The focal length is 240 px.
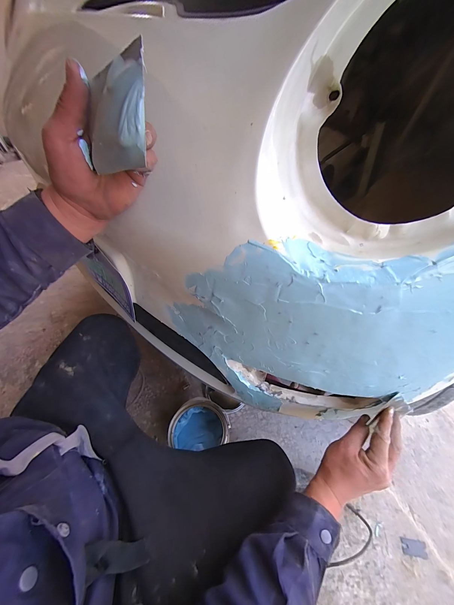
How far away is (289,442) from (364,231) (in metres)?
0.707

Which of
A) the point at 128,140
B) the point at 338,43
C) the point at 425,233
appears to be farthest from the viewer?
the point at 425,233

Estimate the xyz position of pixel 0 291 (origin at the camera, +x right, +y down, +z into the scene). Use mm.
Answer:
(-280, -14, 303)

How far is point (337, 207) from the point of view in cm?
27.0

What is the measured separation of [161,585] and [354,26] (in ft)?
2.181

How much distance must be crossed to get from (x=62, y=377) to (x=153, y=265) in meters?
0.337

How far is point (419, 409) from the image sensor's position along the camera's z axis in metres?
0.575

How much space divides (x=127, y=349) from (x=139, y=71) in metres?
0.526

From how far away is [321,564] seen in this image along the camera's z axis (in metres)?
0.314

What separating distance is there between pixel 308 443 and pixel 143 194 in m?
0.804

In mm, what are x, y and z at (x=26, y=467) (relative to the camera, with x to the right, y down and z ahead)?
(-219, 180, 267)

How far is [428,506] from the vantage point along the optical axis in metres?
0.657

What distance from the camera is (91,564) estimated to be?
0.944 feet

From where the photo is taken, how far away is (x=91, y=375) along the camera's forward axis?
51.7 cm

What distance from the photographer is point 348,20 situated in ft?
0.704

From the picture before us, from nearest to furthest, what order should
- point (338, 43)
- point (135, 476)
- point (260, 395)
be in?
1. point (338, 43)
2. point (135, 476)
3. point (260, 395)

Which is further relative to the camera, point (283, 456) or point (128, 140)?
point (283, 456)

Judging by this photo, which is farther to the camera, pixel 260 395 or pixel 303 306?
pixel 260 395

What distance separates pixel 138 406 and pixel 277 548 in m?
0.658

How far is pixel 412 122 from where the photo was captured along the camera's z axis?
56.0cm

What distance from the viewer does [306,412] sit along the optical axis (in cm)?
51.2

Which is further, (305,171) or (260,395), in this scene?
(260,395)

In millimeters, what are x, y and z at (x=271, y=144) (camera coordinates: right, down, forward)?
(46, -160, 248)
